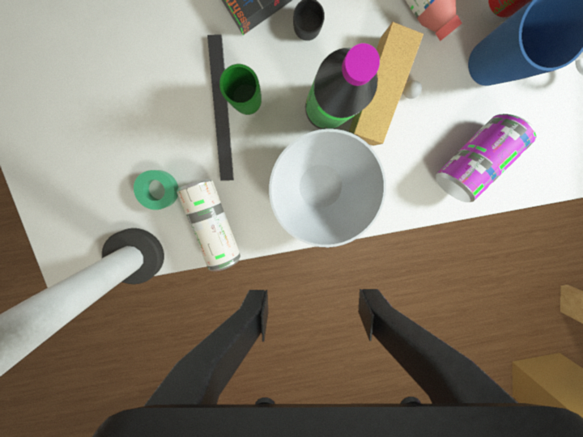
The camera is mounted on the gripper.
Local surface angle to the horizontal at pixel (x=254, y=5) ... 0 deg
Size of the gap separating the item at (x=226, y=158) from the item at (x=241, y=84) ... 0.3 inches
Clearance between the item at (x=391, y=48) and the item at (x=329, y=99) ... 0.4 inches
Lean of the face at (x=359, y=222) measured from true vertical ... 19 deg
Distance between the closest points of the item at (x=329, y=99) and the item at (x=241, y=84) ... 2.5 inches
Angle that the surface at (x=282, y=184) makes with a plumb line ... 35 deg
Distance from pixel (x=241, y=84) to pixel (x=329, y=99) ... 6.8 inches
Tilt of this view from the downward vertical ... 11 deg
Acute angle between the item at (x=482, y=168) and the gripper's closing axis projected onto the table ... 47 deg
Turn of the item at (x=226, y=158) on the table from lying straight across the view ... 88 deg
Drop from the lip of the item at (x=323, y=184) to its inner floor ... 2.7 inches
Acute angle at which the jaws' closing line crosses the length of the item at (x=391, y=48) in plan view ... 72 deg
